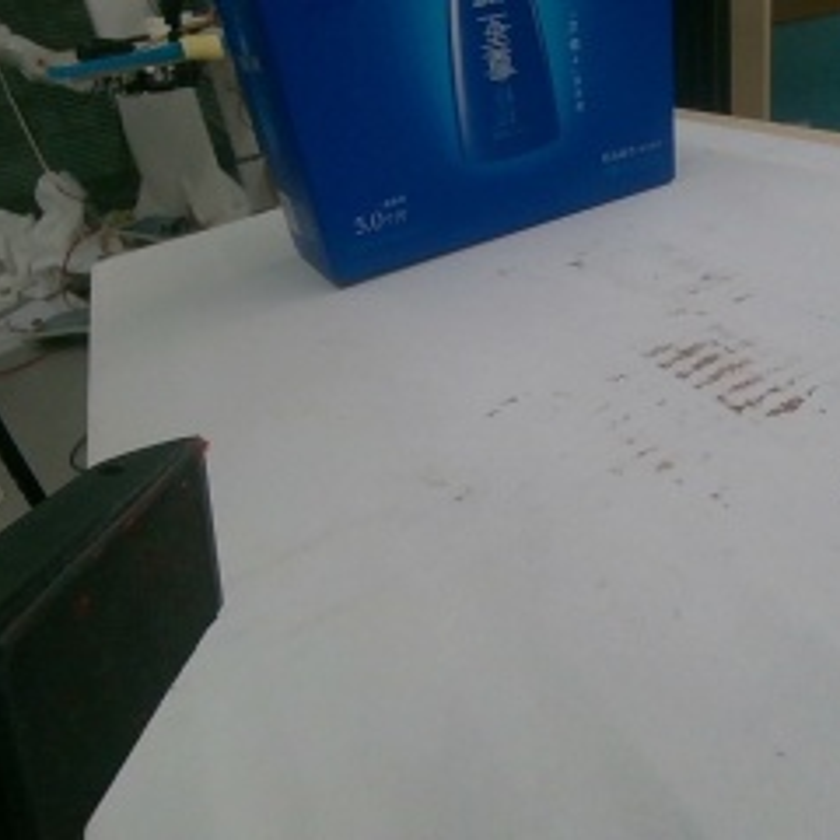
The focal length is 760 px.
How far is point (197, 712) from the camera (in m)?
0.22
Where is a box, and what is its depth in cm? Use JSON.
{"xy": [463, 117], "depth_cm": 46.4}
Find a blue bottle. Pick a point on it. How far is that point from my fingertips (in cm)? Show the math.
Where the fingertips would meet: at (566, 478), depth: about 11.2 cm
Blue bottle: at (498, 57), depth: about 45.9 cm
Forward = object depth - fingertip depth = 45.9 - 11.2 = 34.7 cm
Right of the fingertips: about -1.3 cm
Down from the fingertips: about -22.9 cm
Distance = sqrt(forward^2 + right^2 + down^2) = sqrt(34.7^2 + (-1.3)^2 + (-22.9)^2) = 41.6 cm
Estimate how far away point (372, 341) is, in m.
0.41
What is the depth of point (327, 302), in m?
0.46
